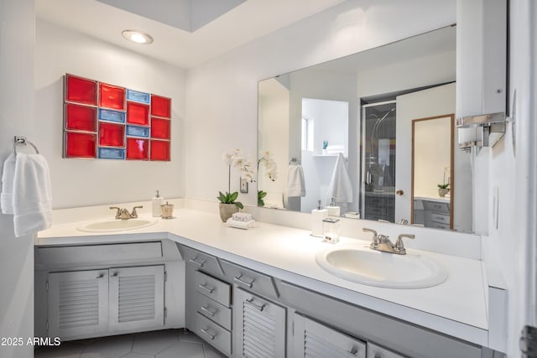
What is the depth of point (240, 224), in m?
1.822
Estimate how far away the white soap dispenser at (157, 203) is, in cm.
223.2
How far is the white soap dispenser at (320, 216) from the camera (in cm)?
158.3
